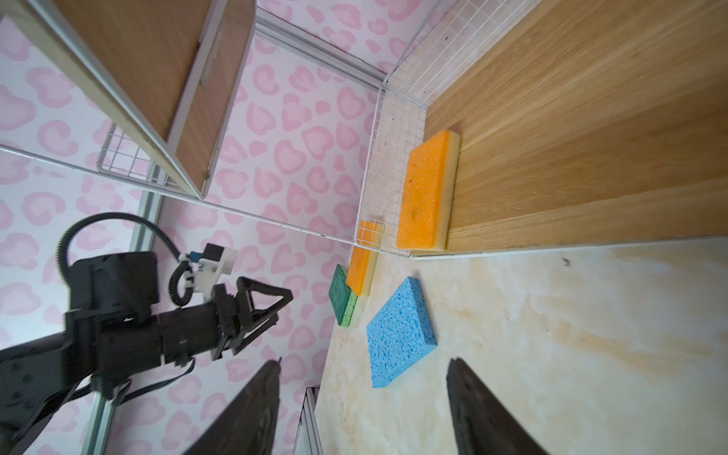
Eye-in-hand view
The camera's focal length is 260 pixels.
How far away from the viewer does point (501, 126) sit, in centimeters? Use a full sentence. The distance between the lens and point (501, 126) is 21.6 centimeters.
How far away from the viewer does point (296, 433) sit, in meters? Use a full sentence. Relative to the camera, point (296, 433) sits at a depth of 0.636 meters.
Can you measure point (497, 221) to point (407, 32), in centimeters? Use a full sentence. The distance separating point (497, 221) and point (407, 32) is roughly 43.8 centimeters.
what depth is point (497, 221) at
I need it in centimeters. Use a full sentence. From the lens, point (497, 221) is about 20.1 centimeters away.
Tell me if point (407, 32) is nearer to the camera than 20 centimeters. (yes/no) no
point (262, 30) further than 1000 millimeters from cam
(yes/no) no
